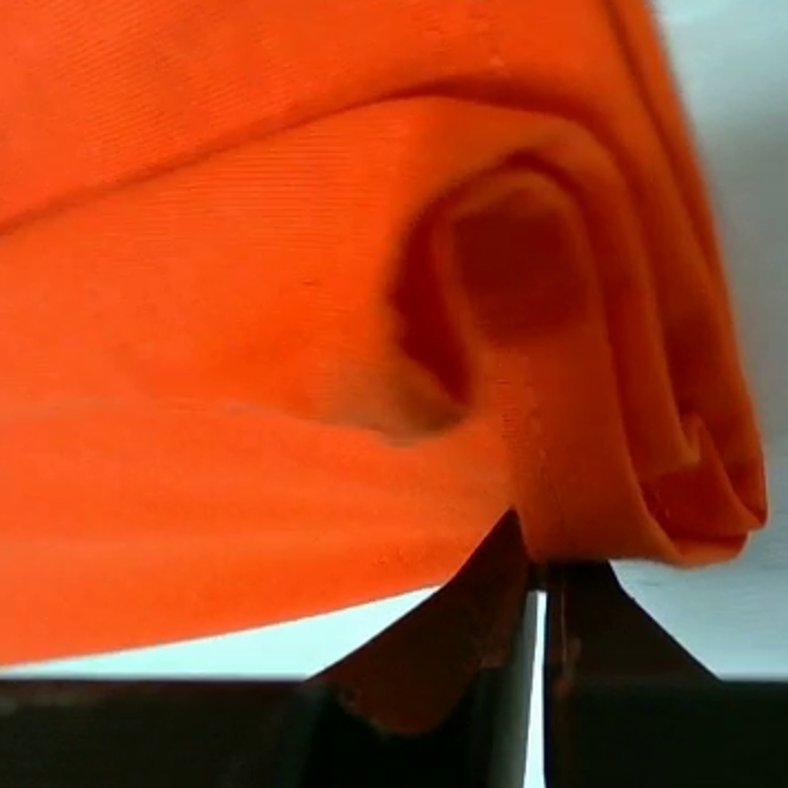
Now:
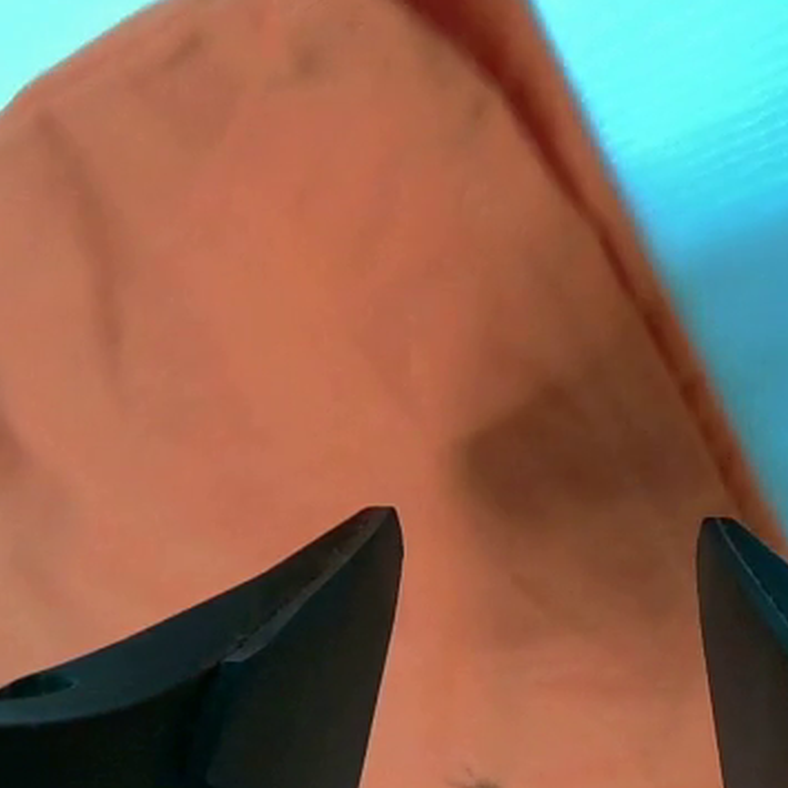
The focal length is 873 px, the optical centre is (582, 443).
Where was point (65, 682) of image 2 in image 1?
on the gripper
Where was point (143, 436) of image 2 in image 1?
out of view
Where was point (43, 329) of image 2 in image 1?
out of view
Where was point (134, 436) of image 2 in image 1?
out of view
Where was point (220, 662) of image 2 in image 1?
on the gripper
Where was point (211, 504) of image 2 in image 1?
out of view
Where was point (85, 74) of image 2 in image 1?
out of view
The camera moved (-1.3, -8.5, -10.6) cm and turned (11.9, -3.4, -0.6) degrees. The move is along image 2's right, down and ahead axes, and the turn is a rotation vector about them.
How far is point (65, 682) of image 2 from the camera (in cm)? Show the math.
In image 1: it moves with the camera, so can't triangulate
Depth ≈ 7.7 cm
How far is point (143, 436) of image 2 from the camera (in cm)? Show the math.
In image 1: out of view, so can't triangulate
Depth ≈ 19.4 cm
